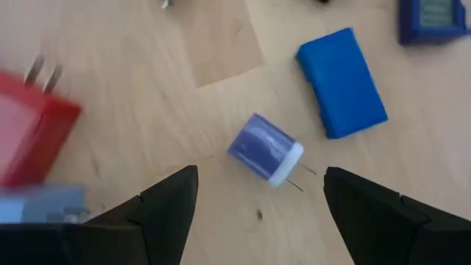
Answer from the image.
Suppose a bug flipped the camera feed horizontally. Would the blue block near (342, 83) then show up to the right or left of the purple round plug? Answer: left
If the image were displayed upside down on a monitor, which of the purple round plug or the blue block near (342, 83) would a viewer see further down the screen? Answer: the blue block
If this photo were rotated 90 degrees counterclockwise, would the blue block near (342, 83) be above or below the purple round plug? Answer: above
